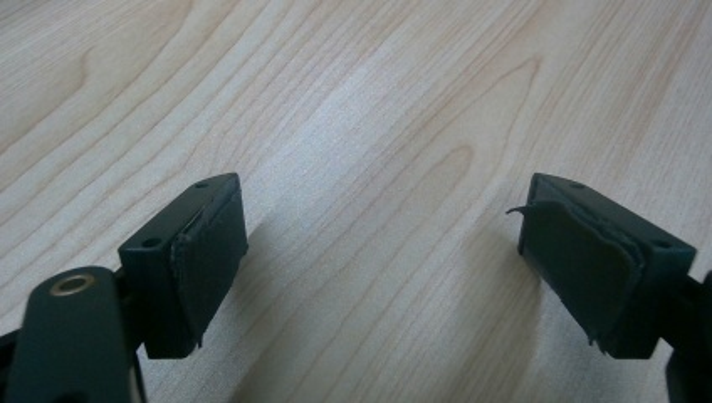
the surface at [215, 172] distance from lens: 11.2 centimetres.
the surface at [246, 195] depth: 10.9 centimetres.
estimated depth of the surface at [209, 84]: 12.7 centimetres.
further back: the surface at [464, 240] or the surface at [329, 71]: The surface at [329, 71].
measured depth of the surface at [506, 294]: 9.6 centimetres.
